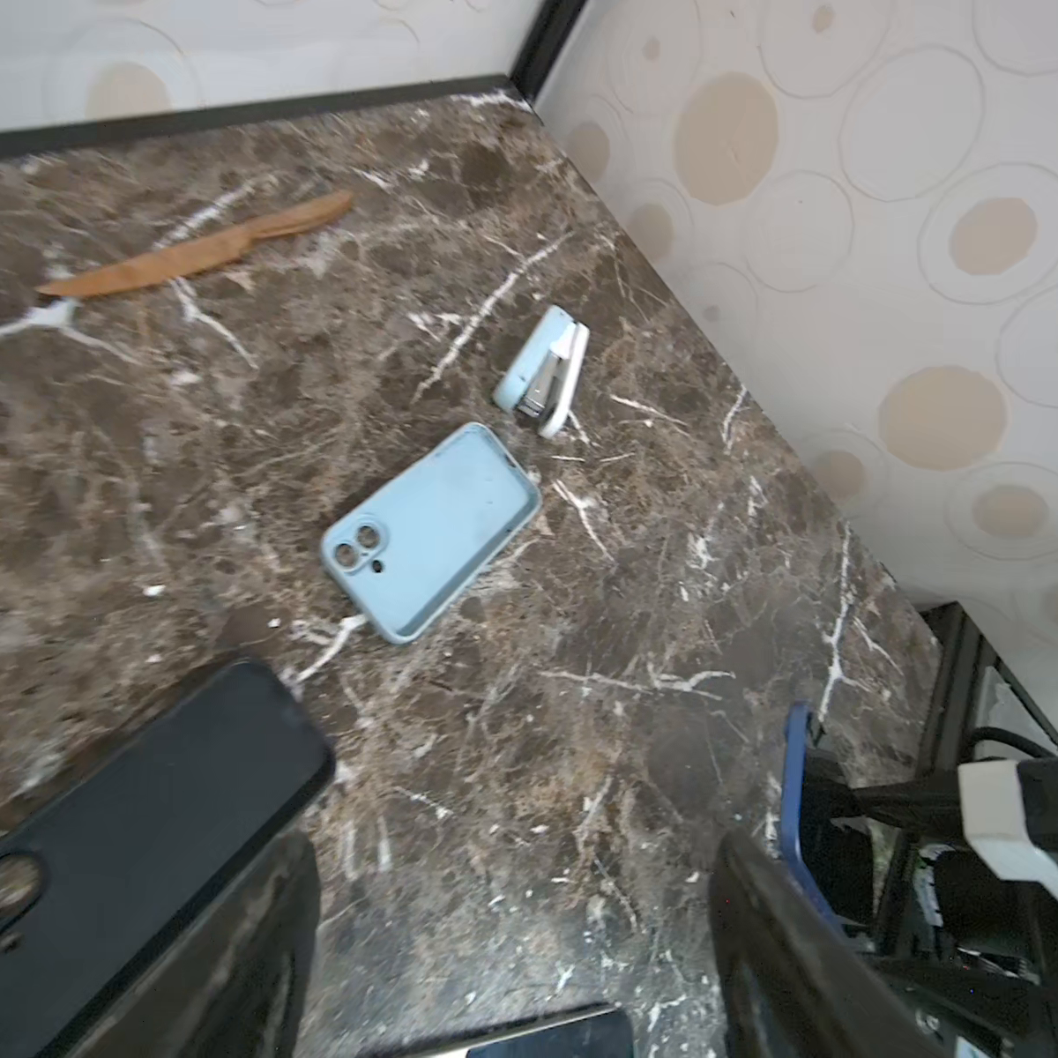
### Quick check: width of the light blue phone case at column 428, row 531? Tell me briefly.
About 7.6 centimetres, judging by the image.

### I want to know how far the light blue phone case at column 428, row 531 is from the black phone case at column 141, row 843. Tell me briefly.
Estimated: 20.0 centimetres.

